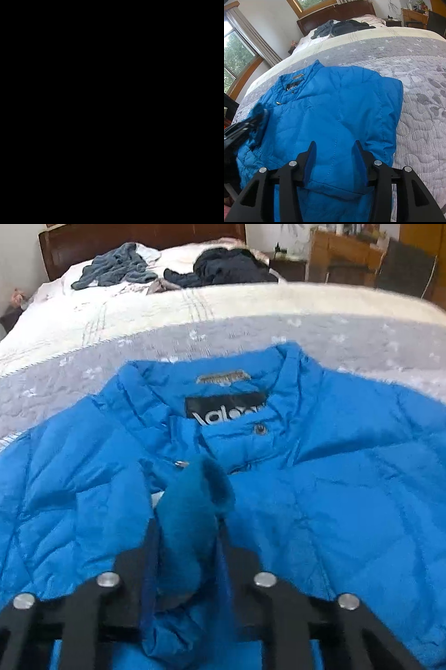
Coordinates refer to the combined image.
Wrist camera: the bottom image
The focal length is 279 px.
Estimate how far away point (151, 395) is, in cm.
22.6
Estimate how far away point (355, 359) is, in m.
0.267
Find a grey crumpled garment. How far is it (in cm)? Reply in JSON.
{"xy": [118, 266], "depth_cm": 159.9}
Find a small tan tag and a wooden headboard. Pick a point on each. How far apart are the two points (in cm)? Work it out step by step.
Small tan tag: at (224, 377), depth ≈ 24.2 cm
Wooden headboard: at (140, 232), depth ≈ 176.1 cm
Offset across the image ≈ 195.6 cm
Depth offset = 176.1 − 24.2 = 151.9 cm
Straight-line distance = √(offset across the image² + depth offset²) = √(195.6² + 151.9²) = 247.7 cm
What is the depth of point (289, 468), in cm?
17.9
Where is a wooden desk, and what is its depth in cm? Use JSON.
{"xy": [344, 250], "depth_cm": 154.6}
